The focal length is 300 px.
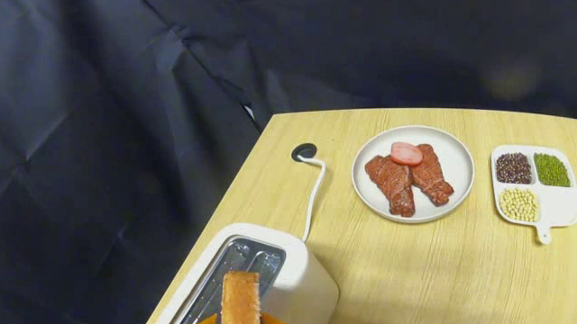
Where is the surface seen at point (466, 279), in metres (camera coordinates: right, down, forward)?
(0.240, 0.160, 0.305)

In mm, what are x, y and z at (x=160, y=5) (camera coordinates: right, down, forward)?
(-363, -577, 736)

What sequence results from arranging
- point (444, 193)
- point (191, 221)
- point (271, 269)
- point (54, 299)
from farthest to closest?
point (191, 221) → point (54, 299) → point (444, 193) → point (271, 269)

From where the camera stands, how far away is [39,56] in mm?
512

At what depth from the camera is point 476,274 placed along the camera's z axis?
303mm

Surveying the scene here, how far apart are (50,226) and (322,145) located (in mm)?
696

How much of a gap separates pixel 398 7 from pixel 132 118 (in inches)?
30.92

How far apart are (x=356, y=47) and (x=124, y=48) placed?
646 millimetres

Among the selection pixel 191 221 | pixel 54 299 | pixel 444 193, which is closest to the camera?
pixel 444 193

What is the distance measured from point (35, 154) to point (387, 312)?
2.655ft

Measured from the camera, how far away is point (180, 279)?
0.501m

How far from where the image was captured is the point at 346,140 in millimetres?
595

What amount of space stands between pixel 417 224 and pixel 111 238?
758 millimetres

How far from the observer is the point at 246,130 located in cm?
107.9

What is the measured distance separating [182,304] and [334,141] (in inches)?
18.12

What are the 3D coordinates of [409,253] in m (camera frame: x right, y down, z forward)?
(0.173, 0.138, 0.369)

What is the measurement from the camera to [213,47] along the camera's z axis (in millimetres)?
864

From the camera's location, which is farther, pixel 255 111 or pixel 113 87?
pixel 255 111

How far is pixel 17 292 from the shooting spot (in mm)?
426

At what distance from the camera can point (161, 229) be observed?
33.05 inches

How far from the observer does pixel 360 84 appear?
0.766 meters

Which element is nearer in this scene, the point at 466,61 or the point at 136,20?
the point at 466,61

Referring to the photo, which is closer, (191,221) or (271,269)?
(271,269)
